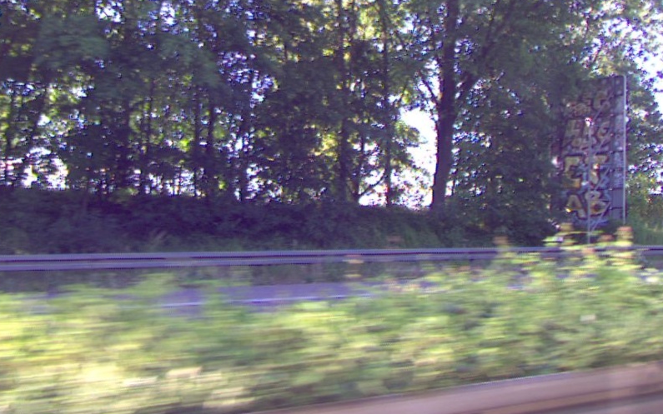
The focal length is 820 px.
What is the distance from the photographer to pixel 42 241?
19.0 metres

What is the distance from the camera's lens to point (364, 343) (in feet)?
11.0

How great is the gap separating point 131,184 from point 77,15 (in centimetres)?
965

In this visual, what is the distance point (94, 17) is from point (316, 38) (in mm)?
7118

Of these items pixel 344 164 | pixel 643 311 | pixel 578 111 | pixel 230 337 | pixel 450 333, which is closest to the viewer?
pixel 230 337

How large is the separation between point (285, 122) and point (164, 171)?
4.49 meters

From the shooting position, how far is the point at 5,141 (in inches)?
825

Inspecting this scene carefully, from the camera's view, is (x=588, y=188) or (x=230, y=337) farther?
(x=588, y=188)

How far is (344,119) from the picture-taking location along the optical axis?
24.5 meters

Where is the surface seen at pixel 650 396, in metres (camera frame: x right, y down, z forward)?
(1.59, 0.94, 4.59)

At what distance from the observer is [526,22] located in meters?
25.5

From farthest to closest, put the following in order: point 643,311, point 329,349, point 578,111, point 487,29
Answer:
point 578,111, point 487,29, point 643,311, point 329,349

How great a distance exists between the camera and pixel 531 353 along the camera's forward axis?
13.5 ft

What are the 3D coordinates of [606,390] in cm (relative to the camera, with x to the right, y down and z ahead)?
(133, 88, 441)

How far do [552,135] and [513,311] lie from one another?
3047 cm

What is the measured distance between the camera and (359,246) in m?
22.0

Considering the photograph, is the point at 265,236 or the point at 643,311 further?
the point at 265,236

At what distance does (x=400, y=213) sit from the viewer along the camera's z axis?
2942cm

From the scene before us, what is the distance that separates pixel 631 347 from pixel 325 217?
21.0 metres

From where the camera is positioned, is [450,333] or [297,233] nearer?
[450,333]

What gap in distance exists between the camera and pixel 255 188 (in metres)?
24.1

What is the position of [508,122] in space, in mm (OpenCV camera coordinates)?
(6025, -2854, 30442)

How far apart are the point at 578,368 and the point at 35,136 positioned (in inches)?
724
